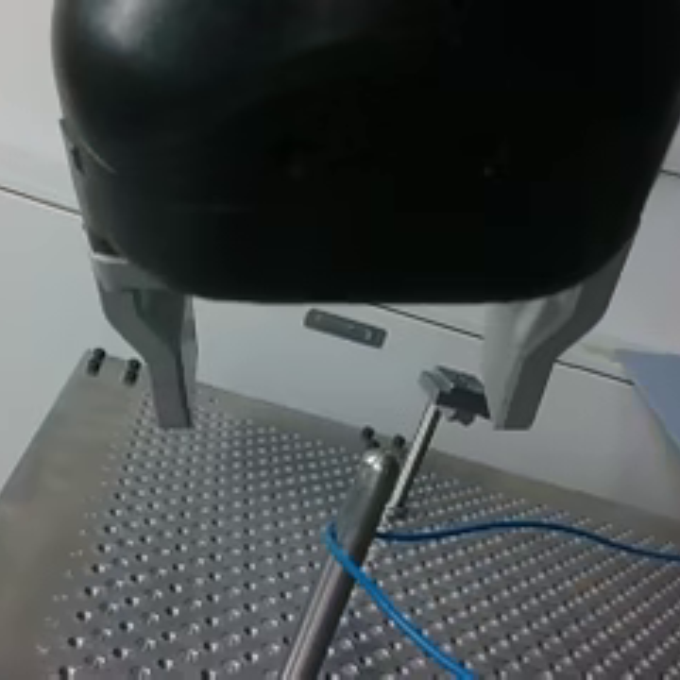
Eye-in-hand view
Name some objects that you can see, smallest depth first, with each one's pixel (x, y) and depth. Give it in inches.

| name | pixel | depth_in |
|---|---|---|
| metal rod | [358, 519] | 10.1 |
| metal clamp | [454, 395] | 21.4 |
| metal rod | [420, 440] | 23.6 |

